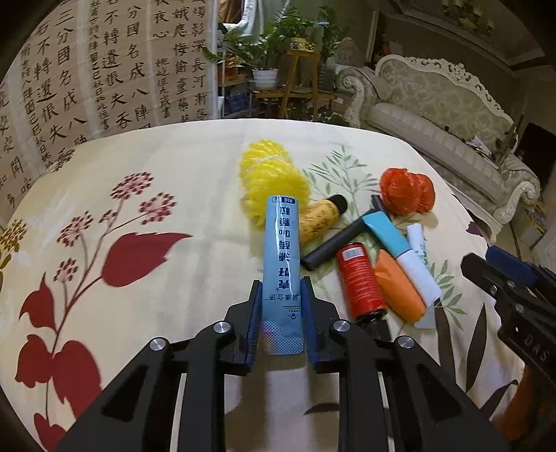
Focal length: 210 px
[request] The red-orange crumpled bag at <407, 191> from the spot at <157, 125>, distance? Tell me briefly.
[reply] Just about 102.8 centimeters.
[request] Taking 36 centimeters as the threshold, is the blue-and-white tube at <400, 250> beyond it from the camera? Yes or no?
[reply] no
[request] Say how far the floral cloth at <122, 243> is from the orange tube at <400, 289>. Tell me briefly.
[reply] Best guess: 22.3 centimeters.
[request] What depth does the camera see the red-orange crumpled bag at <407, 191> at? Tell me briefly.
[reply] 17.4 centimeters.
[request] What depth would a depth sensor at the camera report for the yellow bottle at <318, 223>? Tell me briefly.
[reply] Its depth is about 15.5 centimeters.
